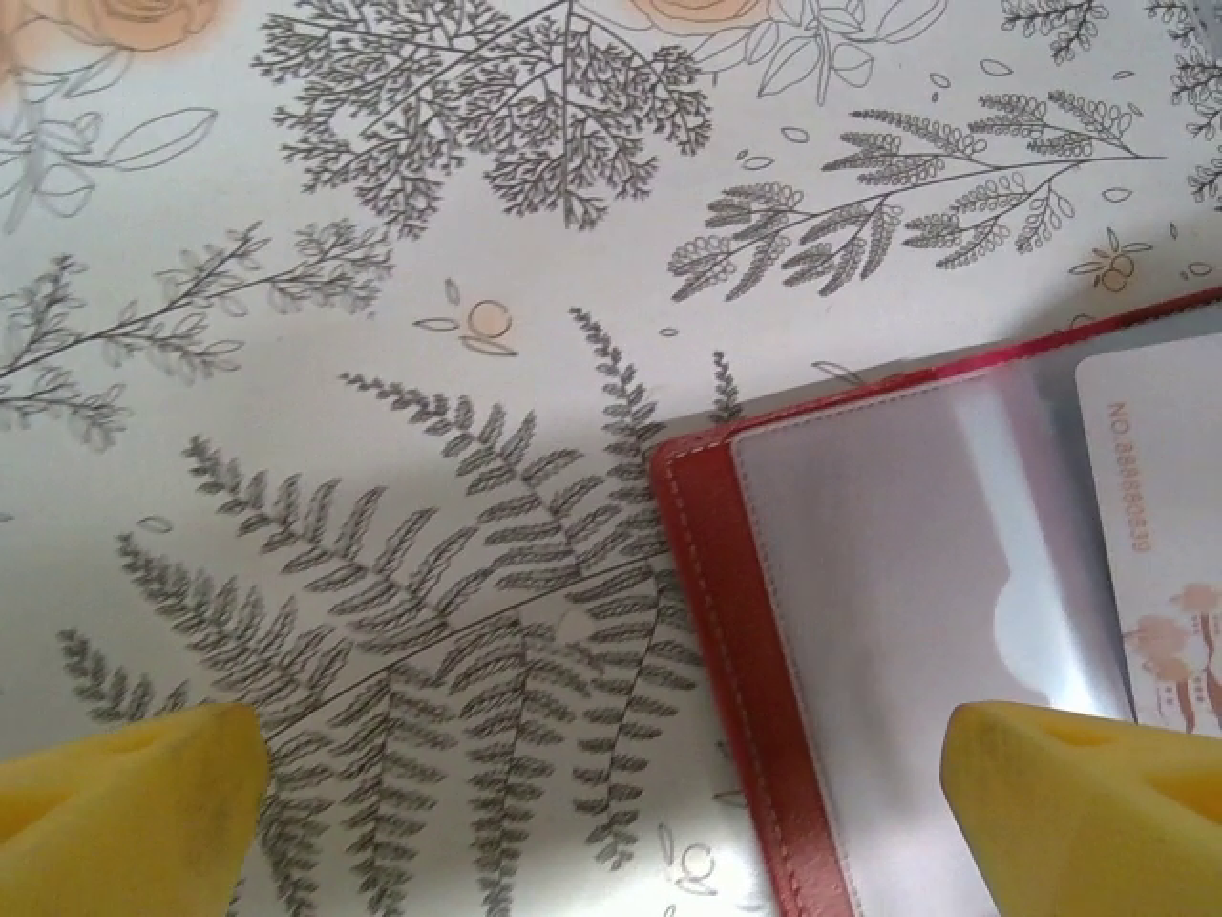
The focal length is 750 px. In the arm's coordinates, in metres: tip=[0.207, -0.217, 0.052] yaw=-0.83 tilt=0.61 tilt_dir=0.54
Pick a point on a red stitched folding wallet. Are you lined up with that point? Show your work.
Red stitched folding wallet: at (888, 543)
Where the gripper would land if lowered vertically: (599, 683)
Gap right in the image ~ 0.053 m
Gap up in the image ~ 0.024 m
Image right, in the arm's axes = (cos(yaw), sin(yaw)) = (cos(-0.83), sin(-0.83)) = (0.675, -0.738)
Image up, in the arm's axes = (-sin(yaw), cos(yaw)) = (0.738, 0.675)
Move = gap right * image right + gap up * image up = 0.053 * (0.675, -0.738) + 0.024 * (0.738, 0.675) = (0.053, -0.023) m
New position = tip + move = (0.207, -0.217) + (0.053, -0.023) = (0.260, -0.240) m
Length of the move = sqrt(0.053**2 + (-0.023)**2) = 0.058 m
Lined up (within 0.02 m)? 0.058 >= 0.02, so no
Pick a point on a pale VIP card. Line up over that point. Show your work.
Pale VIP card: at (1152, 400)
Where the gripper would land if lowered vertically: (599, 683)
Gap right in the image ~ 0.093 m
Gap up in the image ~ 0.047 m
Image right, in the arm's axes = (cos(yaw), sin(yaw)) = (cos(-0.83), sin(-0.83)) = (0.675, -0.738)
Image up, in the arm's axes = (-sin(yaw), cos(yaw)) = (0.738, 0.675)
Move = gap right * image right + gap up * image up = 0.093 * (0.675, -0.738) + 0.047 * (0.738, 0.675) = (0.097, -0.037) m
New position = tip + move = (0.207, -0.217) + (0.097, -0.037) = (0.304, -0.254) m
Length of the move = sqrt(0.097**2 + (-0.037)**2) = 0.104 m
Lined up before the move (within 0.02 m)? 0.104 >= 0.02, so no
